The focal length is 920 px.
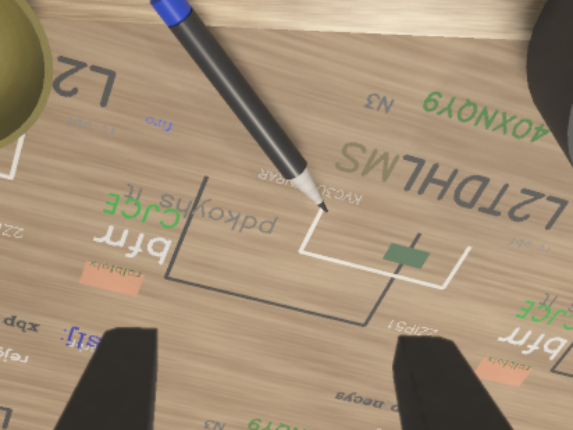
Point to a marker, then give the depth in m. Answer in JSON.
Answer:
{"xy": [232, 88], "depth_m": 0.346}

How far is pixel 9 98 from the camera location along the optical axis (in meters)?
0.343

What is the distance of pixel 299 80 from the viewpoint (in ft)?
1.186

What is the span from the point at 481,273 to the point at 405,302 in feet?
0.121

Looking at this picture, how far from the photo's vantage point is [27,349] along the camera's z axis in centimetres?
43.4

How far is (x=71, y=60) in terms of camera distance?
13.65 inches

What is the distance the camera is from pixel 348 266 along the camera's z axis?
420mm

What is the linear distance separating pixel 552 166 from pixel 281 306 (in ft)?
0.439

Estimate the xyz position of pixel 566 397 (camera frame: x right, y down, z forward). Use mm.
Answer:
(143, 93, 486)

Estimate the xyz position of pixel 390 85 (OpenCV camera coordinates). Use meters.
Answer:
(0.040, -0.050, 0.367)

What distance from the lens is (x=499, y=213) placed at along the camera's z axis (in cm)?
41.0

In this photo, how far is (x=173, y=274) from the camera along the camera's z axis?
1.359 feet

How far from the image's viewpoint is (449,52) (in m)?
0.361
